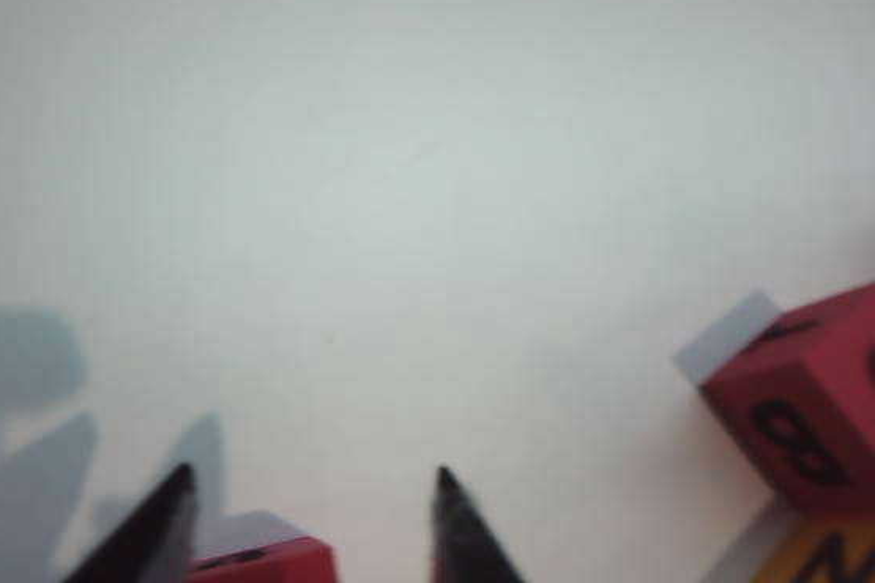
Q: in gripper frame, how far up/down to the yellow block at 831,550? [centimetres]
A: 11.6 cm down
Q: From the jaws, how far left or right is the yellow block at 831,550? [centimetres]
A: 14.4 cm to the right
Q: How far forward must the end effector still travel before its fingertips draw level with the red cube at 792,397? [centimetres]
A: 10.2 cm
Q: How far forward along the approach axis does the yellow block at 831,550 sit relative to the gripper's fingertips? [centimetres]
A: 7.5 cm
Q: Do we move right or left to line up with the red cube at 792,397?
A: right
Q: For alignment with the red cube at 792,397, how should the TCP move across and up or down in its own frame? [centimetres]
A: 13.4 cm to the right, 7.9 cm down
